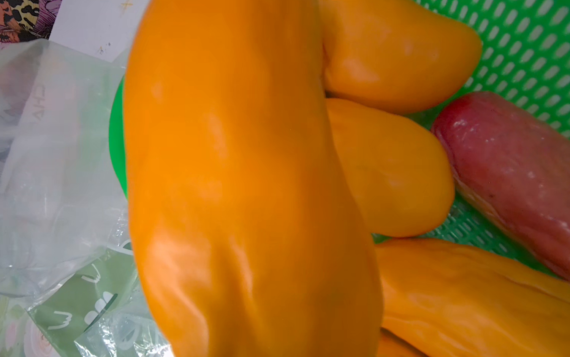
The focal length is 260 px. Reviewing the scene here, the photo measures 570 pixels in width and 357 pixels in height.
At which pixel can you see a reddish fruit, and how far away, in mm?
(534,185), 147 mm

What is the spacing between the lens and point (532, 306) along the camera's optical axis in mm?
121

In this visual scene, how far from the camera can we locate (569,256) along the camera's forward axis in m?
0.140

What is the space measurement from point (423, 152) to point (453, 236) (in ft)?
0.261

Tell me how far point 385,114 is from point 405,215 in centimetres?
6.5

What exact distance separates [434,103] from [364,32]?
6.7 centimetres

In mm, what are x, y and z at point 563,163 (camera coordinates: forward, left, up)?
(147, -152, 7)

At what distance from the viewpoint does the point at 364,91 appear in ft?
0.634

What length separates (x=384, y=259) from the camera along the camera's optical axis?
6.27 inches

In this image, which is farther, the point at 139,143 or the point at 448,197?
the point at 448,197

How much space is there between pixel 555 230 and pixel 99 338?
1.331ft

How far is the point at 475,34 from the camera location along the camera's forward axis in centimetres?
17.3

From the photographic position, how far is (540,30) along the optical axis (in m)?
0.146

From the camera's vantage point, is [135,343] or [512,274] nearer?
[512,274]

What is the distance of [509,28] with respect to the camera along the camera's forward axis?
0.159m

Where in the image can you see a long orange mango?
[241,201]

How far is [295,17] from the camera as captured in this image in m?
0.066

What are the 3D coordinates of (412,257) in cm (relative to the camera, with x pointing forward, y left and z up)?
(15.1, -7.5, -4.4)

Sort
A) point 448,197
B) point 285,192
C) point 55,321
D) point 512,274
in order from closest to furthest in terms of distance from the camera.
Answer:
point 285,192
point 512,274
point 448,197
point 55,321
